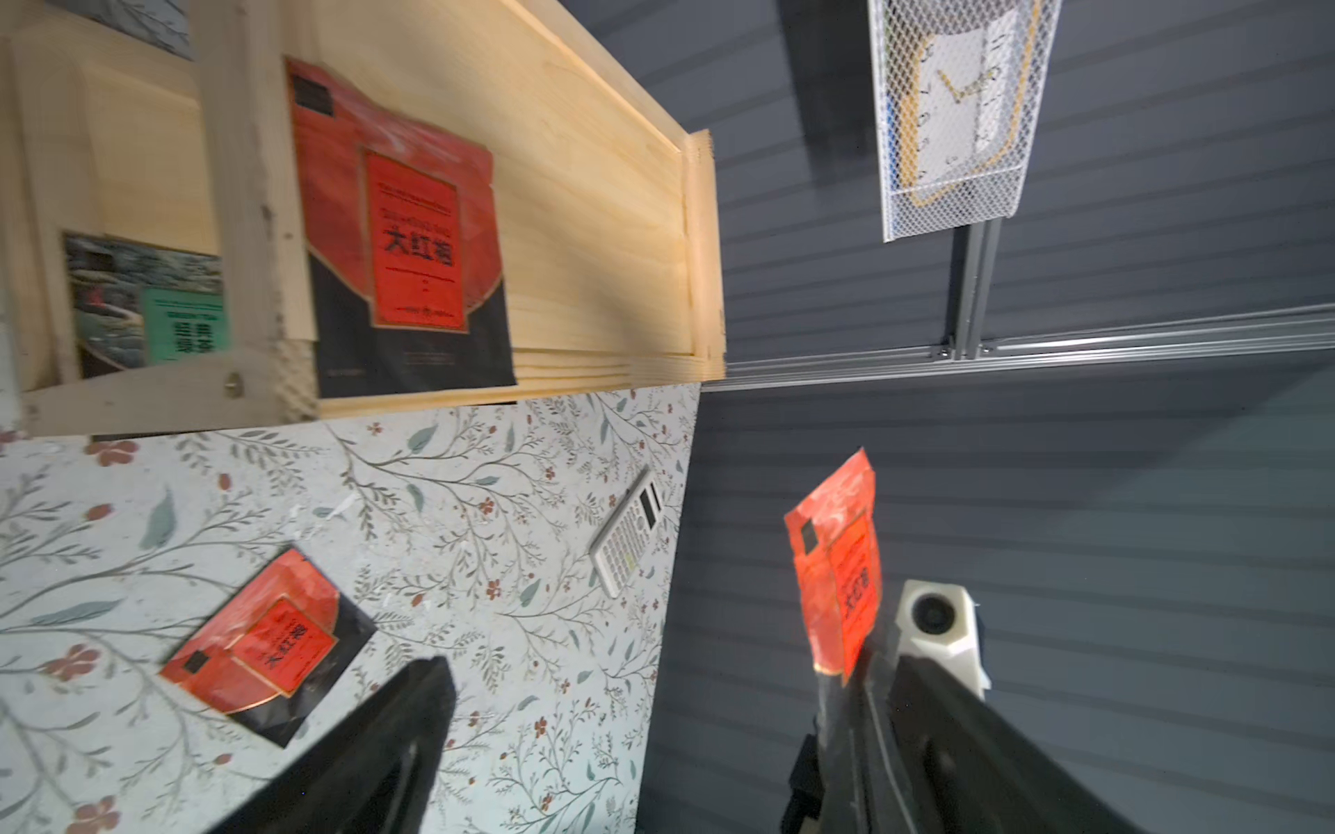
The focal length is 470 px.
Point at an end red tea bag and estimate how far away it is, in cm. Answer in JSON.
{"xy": [261, 664], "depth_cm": 28.5}
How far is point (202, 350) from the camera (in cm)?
24.9
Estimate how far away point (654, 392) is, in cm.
73.8
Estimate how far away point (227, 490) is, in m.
0.277
